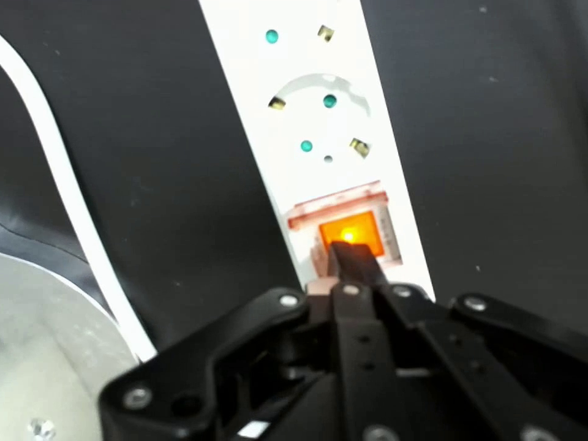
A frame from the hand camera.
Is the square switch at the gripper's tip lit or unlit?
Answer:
lit
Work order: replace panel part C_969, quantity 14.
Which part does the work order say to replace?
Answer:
The work order says to replace panel part C_969.
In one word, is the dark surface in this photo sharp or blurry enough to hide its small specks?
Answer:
Sharp
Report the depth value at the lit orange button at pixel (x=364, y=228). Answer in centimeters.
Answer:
18.7cm or so.
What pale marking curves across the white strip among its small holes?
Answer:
a grey arc
